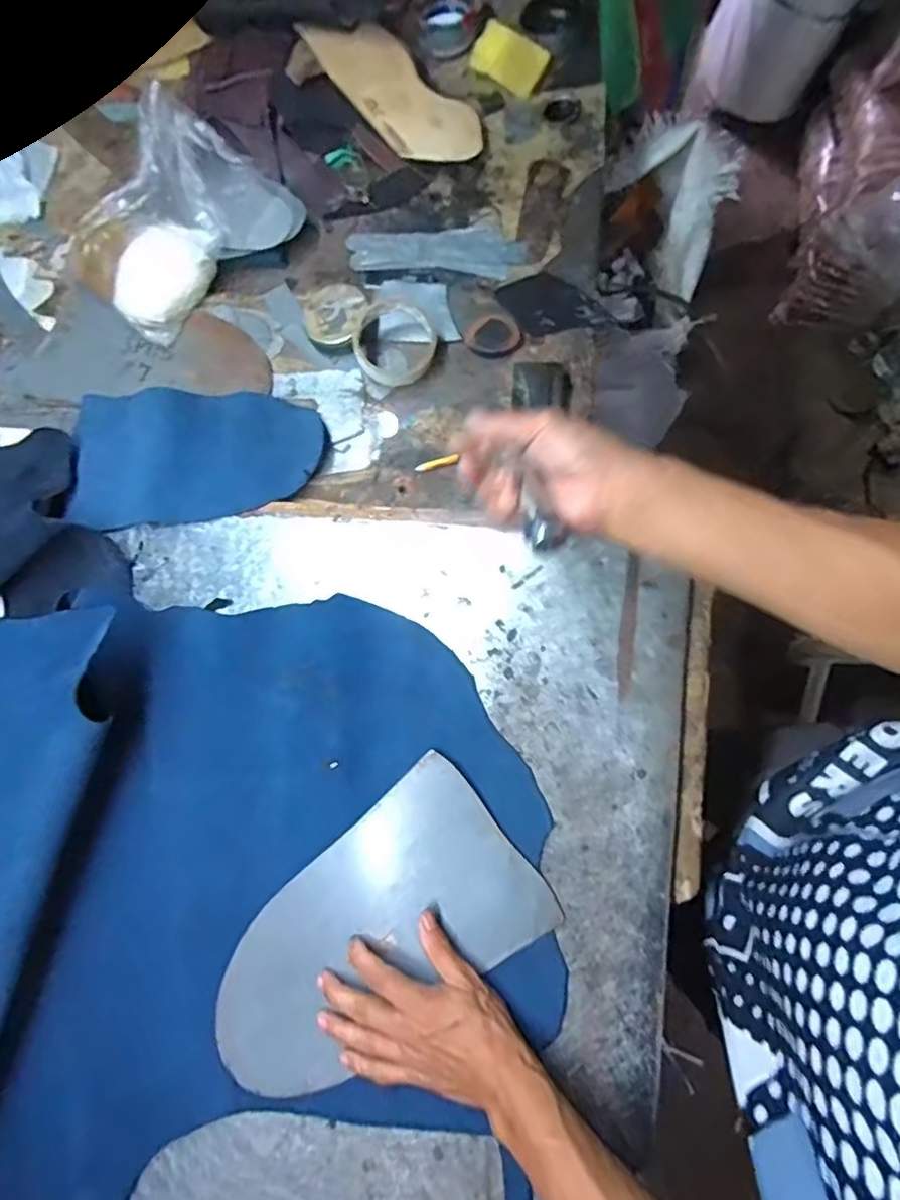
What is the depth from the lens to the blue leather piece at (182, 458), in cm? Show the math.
Edge pixels: (76, 465), (329, 441)
True size parallel to the image plane: about 27.5 cm
Size in pixels = sqrt((329 - 76)^2 + (465 - 441)^2) = 254 px
Focal length: about 610 px
Depth = focal length * true size / size in pixels = 610 * 27.5 / 254 = 66.0 cm
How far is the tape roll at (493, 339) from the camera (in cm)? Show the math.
Edge pixels: (463, 336), (523, 336)
True size parallel to the image plane: about 6.3 cm
Size in pixels = 523 - 463 = 60 px
Depth = focal length * true size / size in pixels = 610 * 6.3 / 60 = 64.0 cm
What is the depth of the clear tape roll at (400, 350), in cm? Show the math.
Edge pixels: (395, 301), (395, 388)
True size parallel to the image plane: about 9.3 cm
Size in pixels = 388 - 301 = 87 px
Depth = focal length * true size / size in pixels = 610 * 9.3 / 87 = 65.2 cm
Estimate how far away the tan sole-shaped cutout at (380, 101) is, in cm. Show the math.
Edge pixels: (331, 30), (465, 162)
True size parallel to the image plane: about 21.9 cm
Size in pixels = sqrt((465 - 331)^2 + (162 - 30)^2) = 188 px
Depth = focal length * true size / size in pixels = 610 * 21.9 / 188 = 71.1 cm
